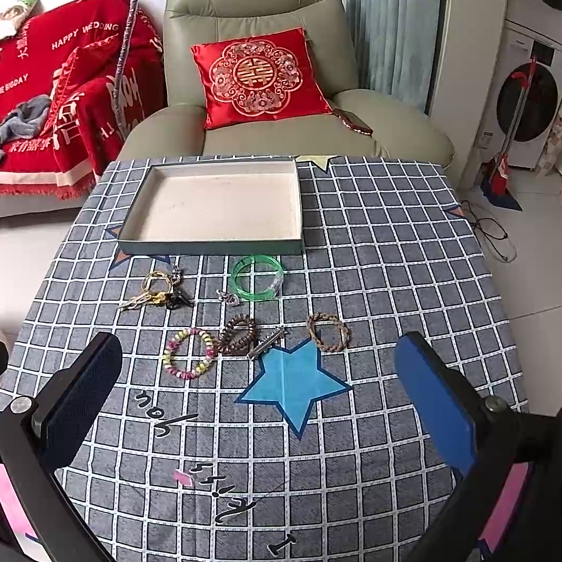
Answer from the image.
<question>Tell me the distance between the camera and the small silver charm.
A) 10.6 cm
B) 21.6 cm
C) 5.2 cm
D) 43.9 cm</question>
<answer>D)</answer>
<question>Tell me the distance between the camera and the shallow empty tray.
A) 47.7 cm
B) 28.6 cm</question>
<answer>A)</answer>
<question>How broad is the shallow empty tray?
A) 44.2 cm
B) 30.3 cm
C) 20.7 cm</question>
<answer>B)</answer>
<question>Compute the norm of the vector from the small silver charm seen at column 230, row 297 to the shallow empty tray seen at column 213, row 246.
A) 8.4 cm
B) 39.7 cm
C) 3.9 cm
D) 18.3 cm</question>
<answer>A)</answer>
